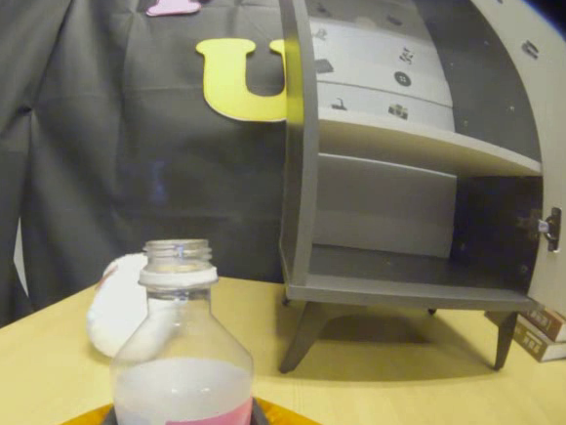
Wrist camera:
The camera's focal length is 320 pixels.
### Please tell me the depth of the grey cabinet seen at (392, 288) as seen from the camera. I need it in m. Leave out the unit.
0.325

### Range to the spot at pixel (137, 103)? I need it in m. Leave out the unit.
0.769

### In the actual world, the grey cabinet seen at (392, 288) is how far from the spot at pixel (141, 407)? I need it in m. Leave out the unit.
0.299

